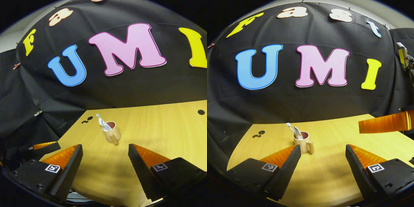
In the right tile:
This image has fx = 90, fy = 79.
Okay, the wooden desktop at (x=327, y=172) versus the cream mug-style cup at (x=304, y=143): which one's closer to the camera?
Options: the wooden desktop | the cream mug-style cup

the wooden desktop

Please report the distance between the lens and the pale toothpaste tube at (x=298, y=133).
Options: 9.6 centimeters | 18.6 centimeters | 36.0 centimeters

36.0 centimeters

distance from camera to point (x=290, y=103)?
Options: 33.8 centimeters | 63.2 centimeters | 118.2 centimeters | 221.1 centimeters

63.2 centimeters

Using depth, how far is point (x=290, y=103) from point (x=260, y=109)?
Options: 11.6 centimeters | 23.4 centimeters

23.4 centimeters

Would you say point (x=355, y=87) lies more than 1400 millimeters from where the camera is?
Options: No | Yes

No

